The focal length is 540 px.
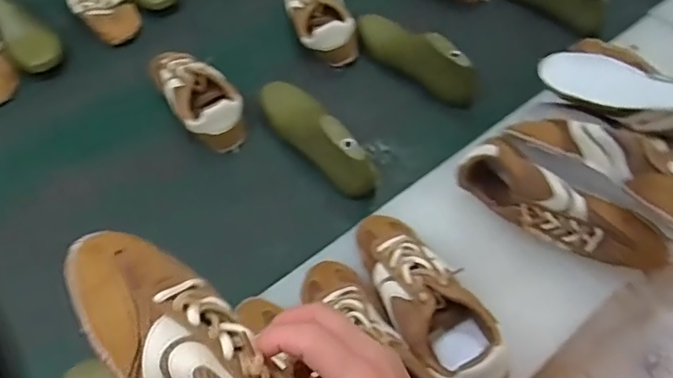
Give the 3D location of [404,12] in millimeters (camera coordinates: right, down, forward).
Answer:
(134, -347, 1034)

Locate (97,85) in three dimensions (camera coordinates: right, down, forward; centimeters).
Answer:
(-38.2, -16.8, 86.6)

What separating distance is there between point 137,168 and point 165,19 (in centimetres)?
31.7

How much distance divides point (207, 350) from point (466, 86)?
584 mm

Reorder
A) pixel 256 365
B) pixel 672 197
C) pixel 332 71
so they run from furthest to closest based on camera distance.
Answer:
pixel 332 71 → pixel 672 197 → pixel 256 365

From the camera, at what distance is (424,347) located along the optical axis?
51.4cm

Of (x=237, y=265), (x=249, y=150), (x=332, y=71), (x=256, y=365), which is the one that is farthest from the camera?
(x=332, y=71)

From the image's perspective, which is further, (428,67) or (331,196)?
(428,67)

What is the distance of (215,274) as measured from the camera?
686 millimetres

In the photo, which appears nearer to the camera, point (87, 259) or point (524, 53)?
point (87, 259)

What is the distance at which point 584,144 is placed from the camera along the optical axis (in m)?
0.55

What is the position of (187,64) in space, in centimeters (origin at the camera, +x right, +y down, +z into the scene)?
(-21.5, -18.2, 77.8)

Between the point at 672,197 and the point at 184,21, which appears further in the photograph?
the point at 184,21

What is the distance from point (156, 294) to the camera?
0.30 m

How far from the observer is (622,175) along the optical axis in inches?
20.42

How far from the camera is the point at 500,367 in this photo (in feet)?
1.58

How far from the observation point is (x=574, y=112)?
0.63 m

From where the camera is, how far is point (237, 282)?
69.0 cm

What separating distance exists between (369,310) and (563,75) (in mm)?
365

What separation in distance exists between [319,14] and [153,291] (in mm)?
658

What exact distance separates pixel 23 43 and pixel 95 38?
0.11m

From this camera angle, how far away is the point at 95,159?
0.80 meters

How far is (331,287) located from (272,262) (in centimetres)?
15.1
